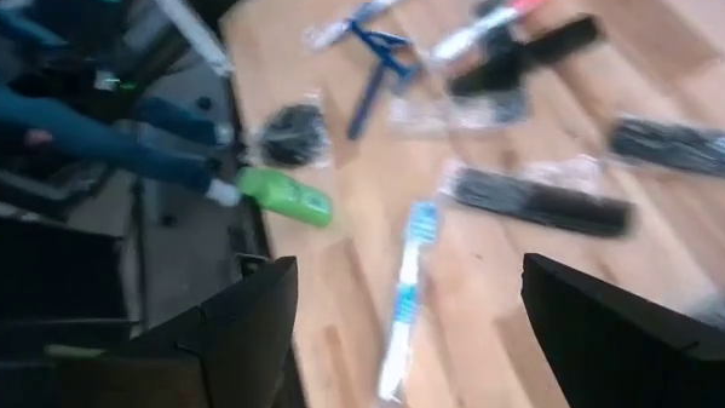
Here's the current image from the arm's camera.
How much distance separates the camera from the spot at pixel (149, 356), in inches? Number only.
2.1
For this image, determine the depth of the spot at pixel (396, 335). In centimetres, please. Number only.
31.7
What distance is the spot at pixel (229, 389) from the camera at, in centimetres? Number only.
6.7
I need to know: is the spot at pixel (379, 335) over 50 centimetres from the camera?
No
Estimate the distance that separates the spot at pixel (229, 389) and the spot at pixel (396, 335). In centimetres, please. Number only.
26.6
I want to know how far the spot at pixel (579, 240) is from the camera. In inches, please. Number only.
10.6
